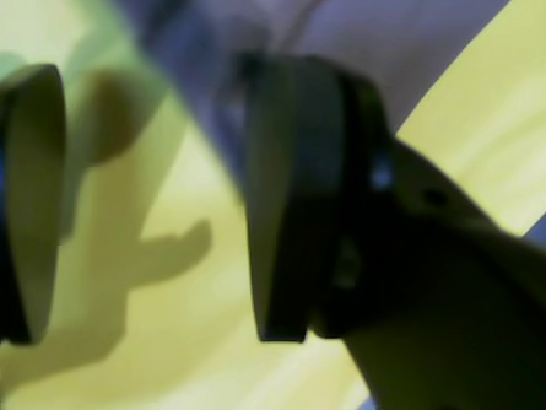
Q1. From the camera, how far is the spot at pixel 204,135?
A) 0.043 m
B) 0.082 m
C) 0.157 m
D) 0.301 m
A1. C) 0.157 m

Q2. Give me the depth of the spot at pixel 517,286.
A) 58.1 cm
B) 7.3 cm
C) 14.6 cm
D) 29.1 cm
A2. B) 7.3 cm

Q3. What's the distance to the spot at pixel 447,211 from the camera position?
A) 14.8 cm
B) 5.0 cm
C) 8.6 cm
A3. C) 8.6 cm

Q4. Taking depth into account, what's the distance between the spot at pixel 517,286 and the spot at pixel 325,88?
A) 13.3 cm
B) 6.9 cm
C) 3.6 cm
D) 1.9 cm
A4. C) 3.6 cm

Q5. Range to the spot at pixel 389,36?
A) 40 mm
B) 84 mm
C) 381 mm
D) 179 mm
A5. D) 179 mm

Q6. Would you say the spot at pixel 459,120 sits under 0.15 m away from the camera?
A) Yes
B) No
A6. B) No

